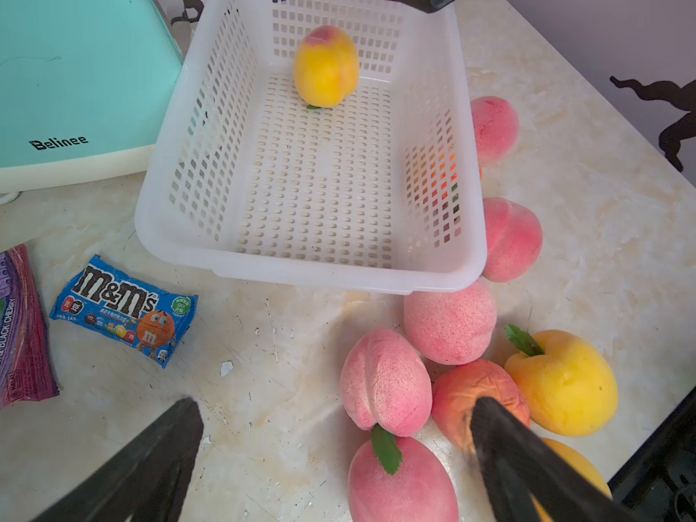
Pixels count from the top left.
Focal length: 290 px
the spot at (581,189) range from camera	0.415 meters
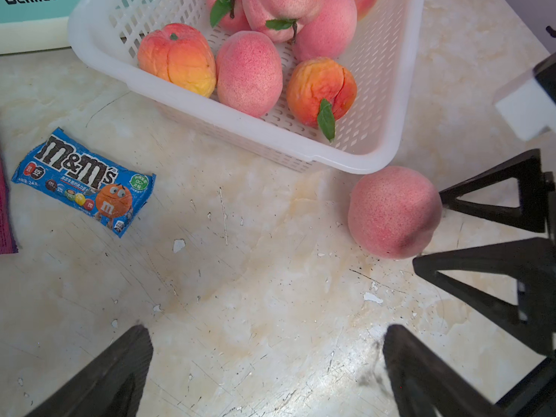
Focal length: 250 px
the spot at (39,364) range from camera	0.196 meters
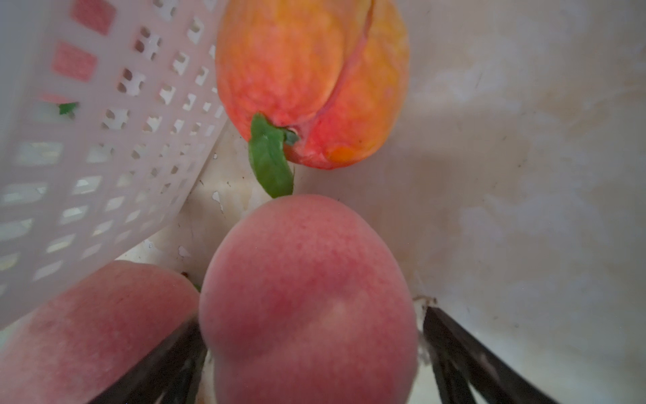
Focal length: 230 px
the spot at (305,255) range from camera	0.067 meters
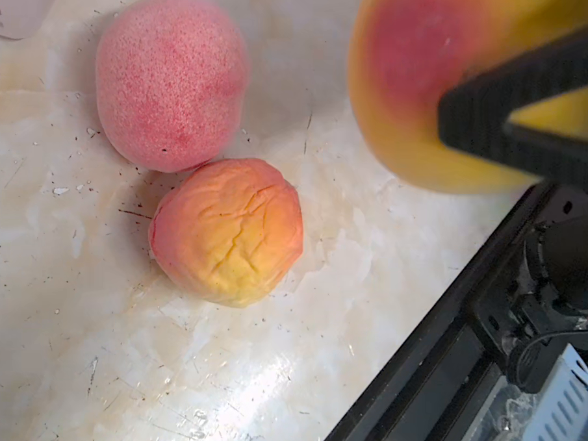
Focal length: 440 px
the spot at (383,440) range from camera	0.283 meters
